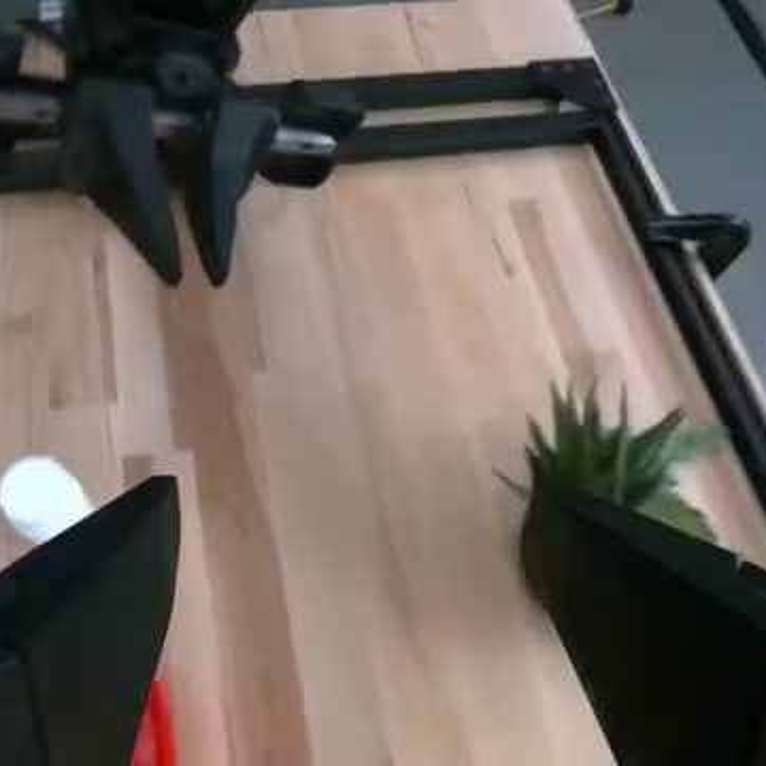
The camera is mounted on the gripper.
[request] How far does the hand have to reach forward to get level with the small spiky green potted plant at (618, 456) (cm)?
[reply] ~21.6 cm
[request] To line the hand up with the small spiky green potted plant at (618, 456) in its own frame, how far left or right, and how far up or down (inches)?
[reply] 5.9 in to the right and 3.9 in down
